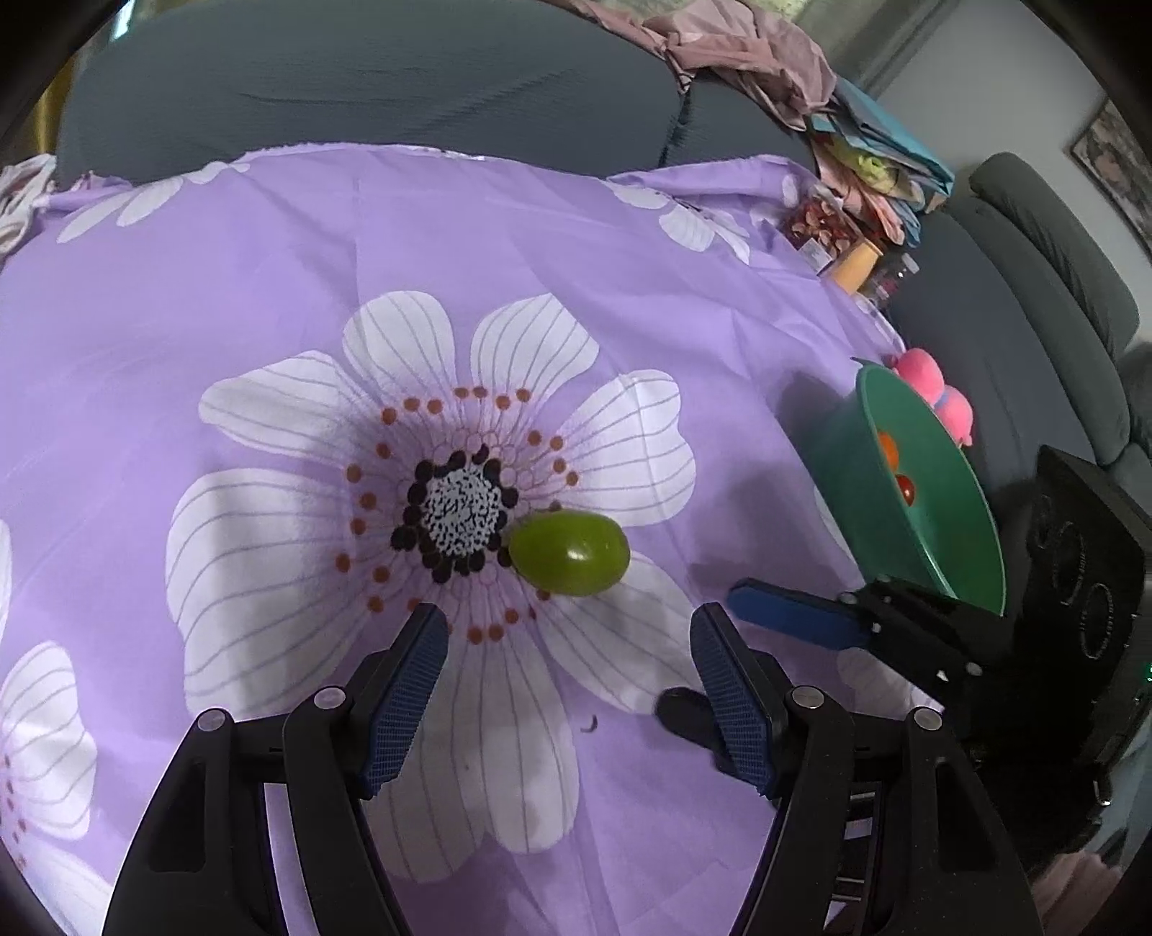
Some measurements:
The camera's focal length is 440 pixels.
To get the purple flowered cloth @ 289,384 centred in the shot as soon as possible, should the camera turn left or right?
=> Left.
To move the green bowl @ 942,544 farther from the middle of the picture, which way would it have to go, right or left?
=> Right.
